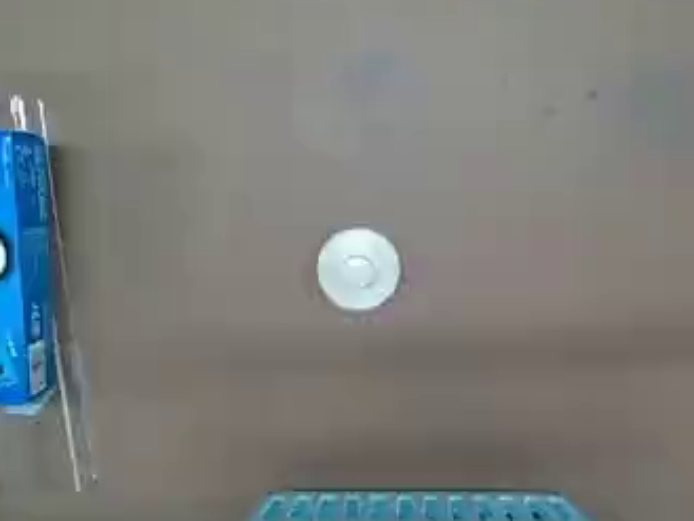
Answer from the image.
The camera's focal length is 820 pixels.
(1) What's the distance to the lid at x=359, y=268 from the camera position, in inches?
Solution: It's roughly 23.6 inches from the lens.
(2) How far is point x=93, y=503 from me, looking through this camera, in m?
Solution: That's 0.629 meters.
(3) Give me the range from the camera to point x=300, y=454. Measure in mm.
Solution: The depth is 618 millimeters.
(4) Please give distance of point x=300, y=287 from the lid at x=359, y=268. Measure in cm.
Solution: I get 4.6 centimeters.
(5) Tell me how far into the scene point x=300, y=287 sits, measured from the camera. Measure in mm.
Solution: I'd estimate 607 millimeters.
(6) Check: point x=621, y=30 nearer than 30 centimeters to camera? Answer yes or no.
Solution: no
